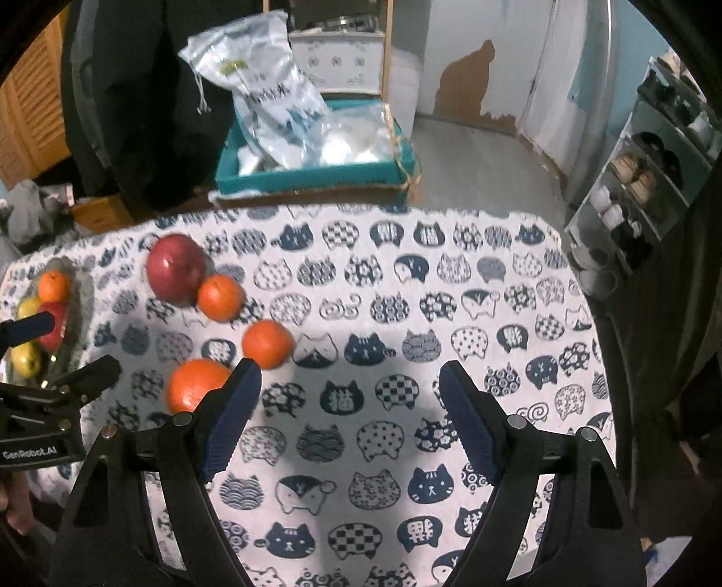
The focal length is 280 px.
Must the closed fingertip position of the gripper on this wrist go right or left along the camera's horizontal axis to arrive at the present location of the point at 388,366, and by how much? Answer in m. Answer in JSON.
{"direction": "right", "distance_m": 0.036}

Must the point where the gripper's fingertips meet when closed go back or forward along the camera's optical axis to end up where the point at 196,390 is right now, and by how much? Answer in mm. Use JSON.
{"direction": "forward", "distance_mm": 52}

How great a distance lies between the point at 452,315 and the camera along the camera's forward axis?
280mm

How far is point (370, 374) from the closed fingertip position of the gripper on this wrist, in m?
0.128

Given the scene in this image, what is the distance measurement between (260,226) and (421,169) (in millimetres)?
954

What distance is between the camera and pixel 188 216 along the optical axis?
31.6 cm

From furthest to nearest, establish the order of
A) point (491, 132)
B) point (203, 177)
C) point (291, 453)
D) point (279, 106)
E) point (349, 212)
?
point (491, 132), point (203, 177), point (279, 106), point (349, 212), point (291, 453)

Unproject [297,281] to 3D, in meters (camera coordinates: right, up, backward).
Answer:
(-0.055, 0.012, -0.296)

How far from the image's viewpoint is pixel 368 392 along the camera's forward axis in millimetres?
241

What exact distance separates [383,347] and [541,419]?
0.599ft

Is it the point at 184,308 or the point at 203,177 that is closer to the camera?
the point at 184,308

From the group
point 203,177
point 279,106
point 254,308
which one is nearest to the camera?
point 254,308

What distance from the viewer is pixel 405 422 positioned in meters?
0.224

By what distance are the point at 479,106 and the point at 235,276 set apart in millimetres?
1661

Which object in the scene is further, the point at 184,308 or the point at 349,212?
the point at 349,212

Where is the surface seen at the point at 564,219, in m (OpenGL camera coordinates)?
(0.971, 0.329, -0.948)

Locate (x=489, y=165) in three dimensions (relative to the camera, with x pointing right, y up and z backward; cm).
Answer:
(67.4, 60.8, -111.1)

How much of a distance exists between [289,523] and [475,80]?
1787mm

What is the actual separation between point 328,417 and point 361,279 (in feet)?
0.477

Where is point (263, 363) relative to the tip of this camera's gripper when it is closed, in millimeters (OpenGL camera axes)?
(-74, -24, -96)

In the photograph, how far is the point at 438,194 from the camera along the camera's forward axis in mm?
965

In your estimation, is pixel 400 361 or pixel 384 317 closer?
pixel 400 361

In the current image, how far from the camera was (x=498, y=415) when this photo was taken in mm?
76

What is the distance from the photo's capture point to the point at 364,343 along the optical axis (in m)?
0.266

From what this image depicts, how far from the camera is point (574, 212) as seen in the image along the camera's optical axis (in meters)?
0.974

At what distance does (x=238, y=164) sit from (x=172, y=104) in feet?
0.792

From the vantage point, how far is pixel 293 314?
278 mm
